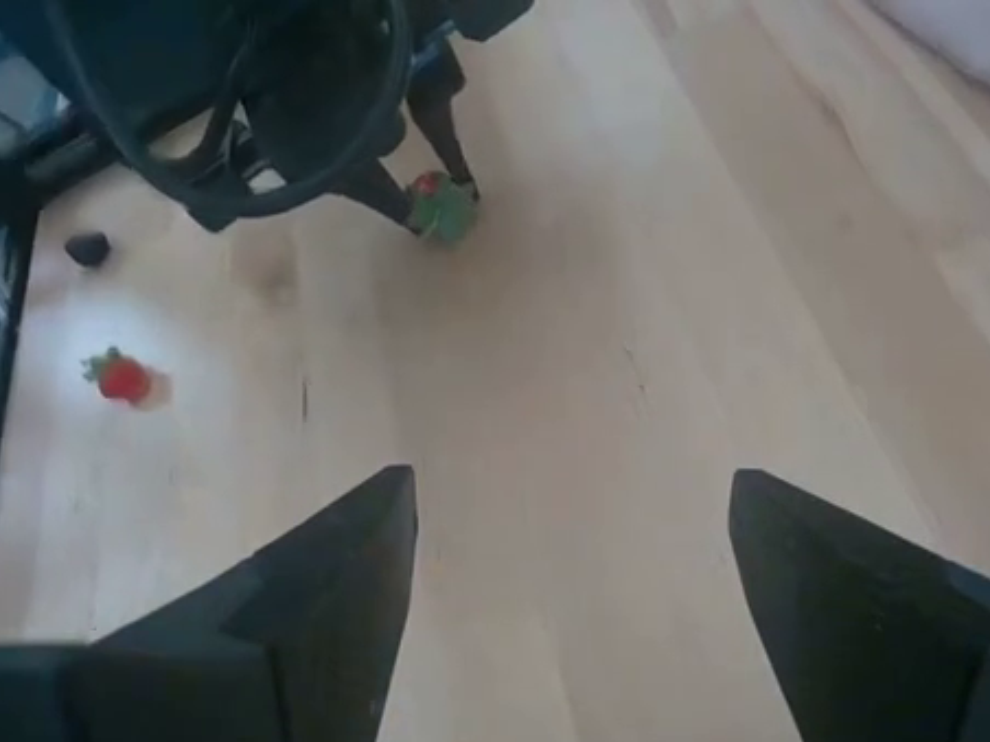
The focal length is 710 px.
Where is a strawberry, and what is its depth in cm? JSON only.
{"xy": [114, 371], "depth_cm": 41.5}
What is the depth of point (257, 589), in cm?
6.8
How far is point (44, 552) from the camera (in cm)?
39.8
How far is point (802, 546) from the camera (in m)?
0.085
